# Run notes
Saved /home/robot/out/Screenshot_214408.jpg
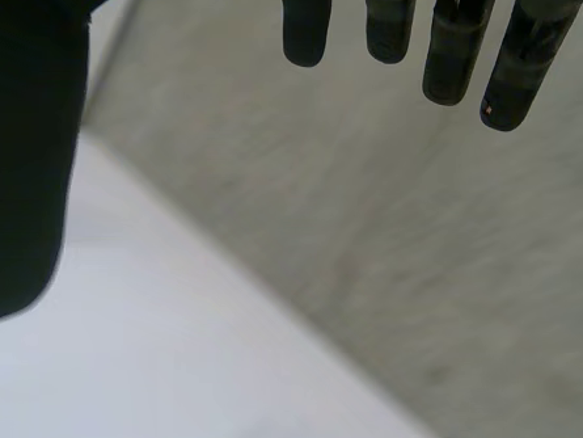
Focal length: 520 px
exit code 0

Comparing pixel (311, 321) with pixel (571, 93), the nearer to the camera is pixel (571, 93).
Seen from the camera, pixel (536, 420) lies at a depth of 61.9 centimetres.
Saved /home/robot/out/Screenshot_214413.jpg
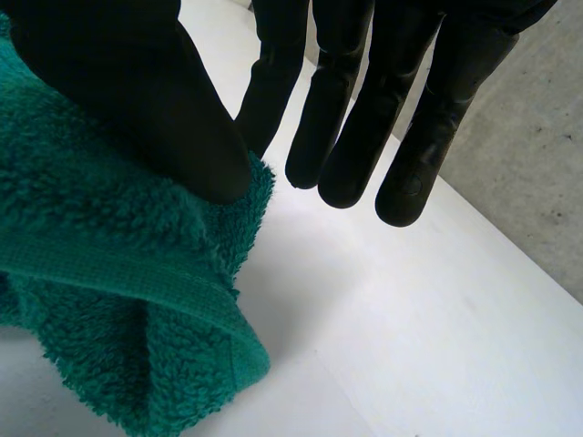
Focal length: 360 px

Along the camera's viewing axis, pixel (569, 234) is 55.0 centimetres out.
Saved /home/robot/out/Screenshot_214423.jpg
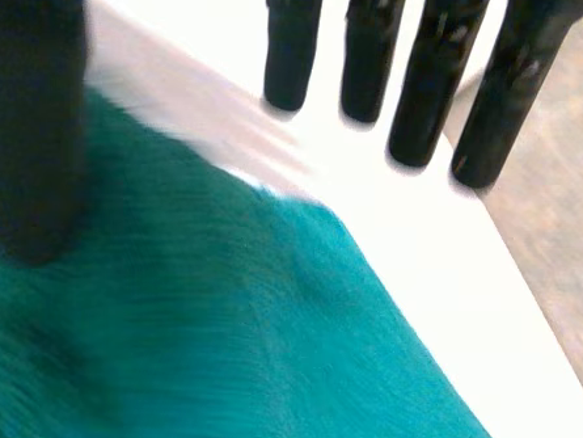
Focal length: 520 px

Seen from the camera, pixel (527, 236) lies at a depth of 69.6 centimetres.
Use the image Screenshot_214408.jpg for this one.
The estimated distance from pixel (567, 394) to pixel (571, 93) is 35.5 centimetres.
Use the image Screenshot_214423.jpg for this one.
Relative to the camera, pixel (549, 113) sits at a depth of 73.8 centimetres.
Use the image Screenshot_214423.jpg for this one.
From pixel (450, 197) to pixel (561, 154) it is 21.1 centimetres.
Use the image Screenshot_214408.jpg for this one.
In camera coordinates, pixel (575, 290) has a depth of 60.5 centimetres.
